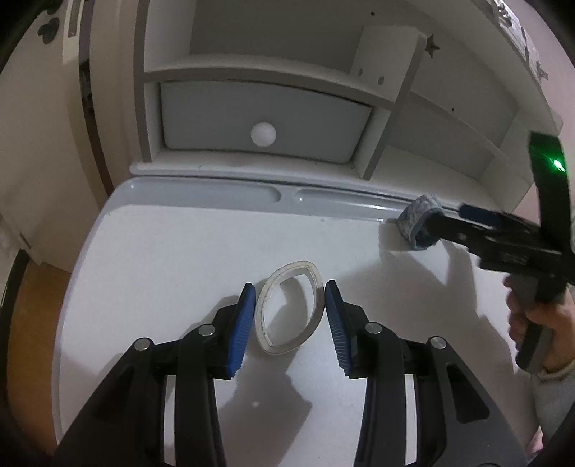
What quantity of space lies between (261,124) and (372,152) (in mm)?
127

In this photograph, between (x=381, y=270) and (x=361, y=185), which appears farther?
(x=361, y=185)

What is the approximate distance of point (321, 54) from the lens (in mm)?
248

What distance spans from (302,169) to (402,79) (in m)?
0.155

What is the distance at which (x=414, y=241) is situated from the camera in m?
0.183

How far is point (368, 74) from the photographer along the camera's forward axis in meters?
0.228

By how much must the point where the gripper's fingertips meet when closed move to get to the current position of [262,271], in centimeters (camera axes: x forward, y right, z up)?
(0.9, -1.6, 1.2)

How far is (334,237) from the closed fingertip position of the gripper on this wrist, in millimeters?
64

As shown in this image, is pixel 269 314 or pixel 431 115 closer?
pixel 269 314

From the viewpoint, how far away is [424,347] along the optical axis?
0.065 meters

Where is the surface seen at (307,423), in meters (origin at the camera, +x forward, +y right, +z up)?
(0.082, 0.010, -0.096)

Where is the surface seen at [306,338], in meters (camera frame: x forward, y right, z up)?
(0.107, 0.010, -0.054)

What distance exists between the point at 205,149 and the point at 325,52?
0.774ft

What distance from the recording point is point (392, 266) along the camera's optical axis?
16.4cm

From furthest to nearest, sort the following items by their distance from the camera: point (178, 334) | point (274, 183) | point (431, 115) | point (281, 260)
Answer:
1. point (431, 115)
2. point (274, 183)
3. point (281, 260)
4. point (178, 334)

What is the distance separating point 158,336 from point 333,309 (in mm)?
94

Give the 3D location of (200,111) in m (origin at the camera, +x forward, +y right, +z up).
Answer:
(0.182, -0.087, 0.123)

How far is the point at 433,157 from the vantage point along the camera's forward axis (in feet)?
1.270

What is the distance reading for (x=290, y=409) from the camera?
87 millimetres

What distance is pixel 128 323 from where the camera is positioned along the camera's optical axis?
0.310 feet

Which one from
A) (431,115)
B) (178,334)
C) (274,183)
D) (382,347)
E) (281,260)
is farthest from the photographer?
(431,115)

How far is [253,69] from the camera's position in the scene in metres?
0.147

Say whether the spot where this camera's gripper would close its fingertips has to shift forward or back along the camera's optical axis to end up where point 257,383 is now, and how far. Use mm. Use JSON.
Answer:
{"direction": "back", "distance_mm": 36}

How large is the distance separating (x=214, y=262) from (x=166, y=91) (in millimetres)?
172

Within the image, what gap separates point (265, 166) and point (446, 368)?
8.39 inches

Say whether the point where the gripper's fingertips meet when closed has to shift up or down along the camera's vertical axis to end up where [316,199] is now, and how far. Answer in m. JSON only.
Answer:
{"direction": "up", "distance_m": 0.068}

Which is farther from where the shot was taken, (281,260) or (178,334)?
(281,260)
